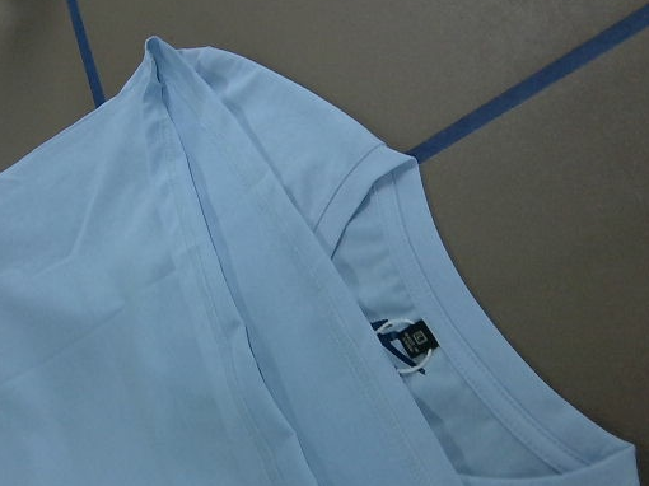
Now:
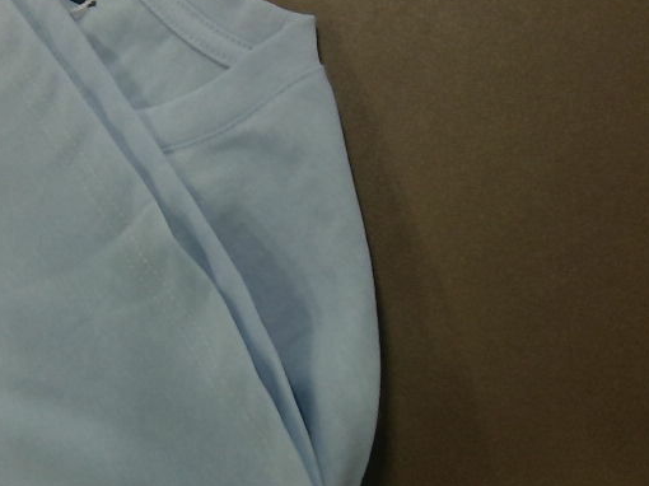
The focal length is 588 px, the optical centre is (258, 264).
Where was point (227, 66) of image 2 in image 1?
[551, 468]
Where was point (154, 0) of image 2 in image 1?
[478, 385]
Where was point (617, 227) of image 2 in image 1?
out of view
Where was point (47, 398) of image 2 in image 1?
out of view
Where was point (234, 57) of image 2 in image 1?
[556, 458]
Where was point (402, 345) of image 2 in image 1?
out of view
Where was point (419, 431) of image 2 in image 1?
out of view
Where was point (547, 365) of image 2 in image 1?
out of view
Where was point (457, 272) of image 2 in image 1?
out of view
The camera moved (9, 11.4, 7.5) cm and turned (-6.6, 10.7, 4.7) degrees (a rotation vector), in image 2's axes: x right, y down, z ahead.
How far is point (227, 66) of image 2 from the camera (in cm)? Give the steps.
Same point in image 1: (551, 468)
Lens distortion: small
Without the rotation = (551, 468) rotated by (6.6, -10.7, -4.7) degrees = (429, 365)
Parallax in y = 365 - 66 = 299 px
Pixels from centre = 365 - 264 = 101 px
Depth = (focal length · move down - pixels from centre · move ahead) / parallax = (588 · 11.4 - 101 · 7.5) / 299 = (6703.2 - 757.5) / 299 = 5945.7 / 299 = 19.9 cm
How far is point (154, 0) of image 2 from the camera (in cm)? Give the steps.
Same point in image 1: (478, 385)
Lens distortion: small
Without the rotation = (478, 385) rotated by (6.6, -10.7, -4.7) degrees = (363, 299)
Parallax in y = 299 - 0 = 299 px
Pixels from centre = 299 - 264 = 35 px
Depth = (focal length · move down - pixels from centre · move ahead) / parallax = (588 · 11.4 - 35 · 7.5) / 299 = (6703.2 - 262.5) / 299 = 6440.7 / 299 = 21.5 cm
